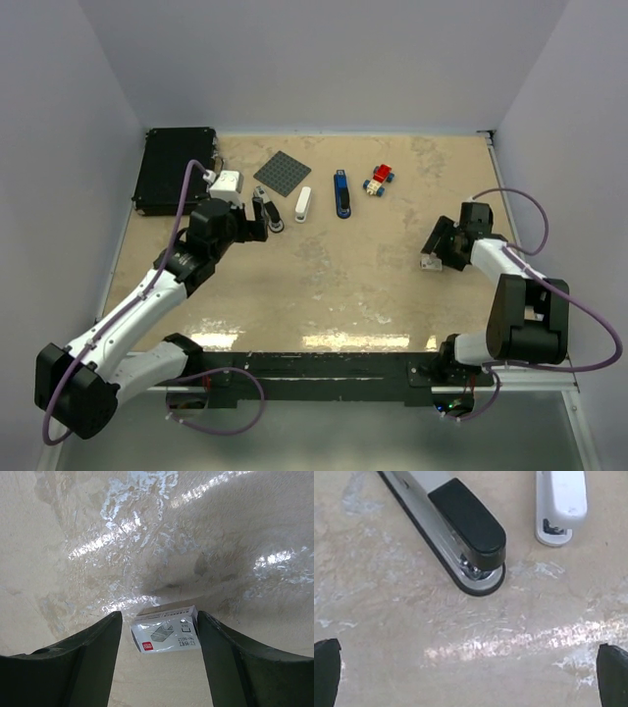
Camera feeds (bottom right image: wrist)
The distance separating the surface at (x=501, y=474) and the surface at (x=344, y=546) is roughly 14.2 centimetres.
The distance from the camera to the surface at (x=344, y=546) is 34.3 centimetres.
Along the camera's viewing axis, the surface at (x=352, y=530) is 34.8 centimetres out.
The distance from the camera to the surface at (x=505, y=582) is 35.1 centimetres.
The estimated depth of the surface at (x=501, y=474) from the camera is 37.5 centimetres.
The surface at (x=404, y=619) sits 33.4 centimetres from the camera.
